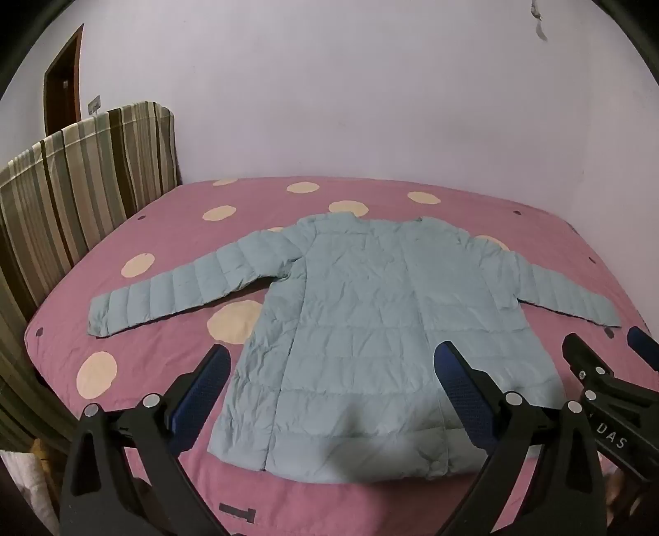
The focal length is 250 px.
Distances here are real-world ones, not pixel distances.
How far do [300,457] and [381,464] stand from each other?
77mm

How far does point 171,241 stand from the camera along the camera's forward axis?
55.6 cm

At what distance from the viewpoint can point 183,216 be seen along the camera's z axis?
0.68 meters

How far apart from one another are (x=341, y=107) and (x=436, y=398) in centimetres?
88.3

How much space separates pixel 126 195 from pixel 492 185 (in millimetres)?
1414

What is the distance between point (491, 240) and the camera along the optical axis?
0.56m

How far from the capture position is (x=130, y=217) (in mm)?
728

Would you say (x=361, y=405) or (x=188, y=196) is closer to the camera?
(x=361, y=405)

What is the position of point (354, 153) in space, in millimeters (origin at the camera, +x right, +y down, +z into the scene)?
(80, -444, 841)

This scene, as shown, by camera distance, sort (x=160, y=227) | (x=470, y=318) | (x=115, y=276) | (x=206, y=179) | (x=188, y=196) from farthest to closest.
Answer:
(x=206, y=179) > (x=188, y=196) > (x=160, y=227) > (x=115, y=276) > (x=470, y=318)

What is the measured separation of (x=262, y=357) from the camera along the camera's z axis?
0.29 m

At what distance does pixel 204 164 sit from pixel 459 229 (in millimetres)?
1031

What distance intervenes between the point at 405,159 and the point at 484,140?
0.32 meters

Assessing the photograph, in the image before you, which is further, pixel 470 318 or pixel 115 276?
pixel 115 276

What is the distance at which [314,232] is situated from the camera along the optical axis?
0.53m

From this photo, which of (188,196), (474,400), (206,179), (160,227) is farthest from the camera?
(206,179)

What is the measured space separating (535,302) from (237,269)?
0.57m

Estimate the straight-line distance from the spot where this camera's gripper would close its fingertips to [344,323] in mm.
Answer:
209

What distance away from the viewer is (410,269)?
43.6 centimetres

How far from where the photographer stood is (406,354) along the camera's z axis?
295mm

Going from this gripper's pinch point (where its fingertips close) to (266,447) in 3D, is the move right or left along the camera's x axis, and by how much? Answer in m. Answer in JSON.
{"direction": "left", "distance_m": 0.066}

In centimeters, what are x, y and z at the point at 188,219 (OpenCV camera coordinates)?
(-43.3, -17.2, 66.0)

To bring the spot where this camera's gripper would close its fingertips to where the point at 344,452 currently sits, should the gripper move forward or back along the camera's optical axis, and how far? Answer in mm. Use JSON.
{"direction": "forward", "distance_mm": 71}

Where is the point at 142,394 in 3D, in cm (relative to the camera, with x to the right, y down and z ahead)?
(-25.6, 15.8, 24.1)

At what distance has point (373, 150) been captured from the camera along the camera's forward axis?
822 millimetres

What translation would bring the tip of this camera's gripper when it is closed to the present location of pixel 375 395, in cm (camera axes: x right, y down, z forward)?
(4.7, 9.5, 12.4)

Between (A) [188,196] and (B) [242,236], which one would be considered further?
(A) [188,196]
